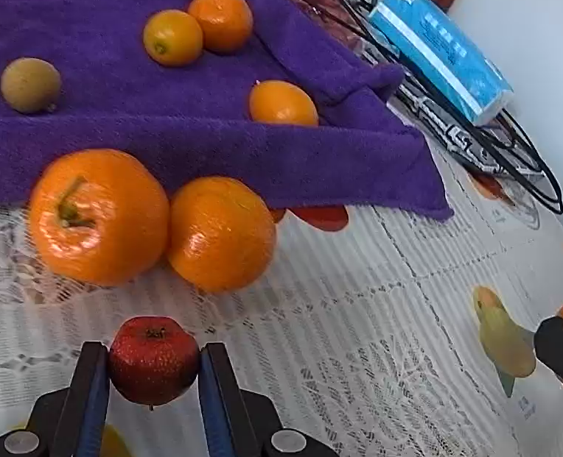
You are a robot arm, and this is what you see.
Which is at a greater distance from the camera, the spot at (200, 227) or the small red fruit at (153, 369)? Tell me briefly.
The spot at (200, 227), I'd say.
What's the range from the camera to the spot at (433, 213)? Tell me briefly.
Somewhere near 28 cm.
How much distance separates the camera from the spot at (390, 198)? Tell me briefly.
Somewhere near 26 cm.
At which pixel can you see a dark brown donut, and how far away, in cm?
I don't see any dark brown donut in this image.
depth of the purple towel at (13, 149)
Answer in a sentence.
The camera is 12 cm from the purple towel at (13, 149).
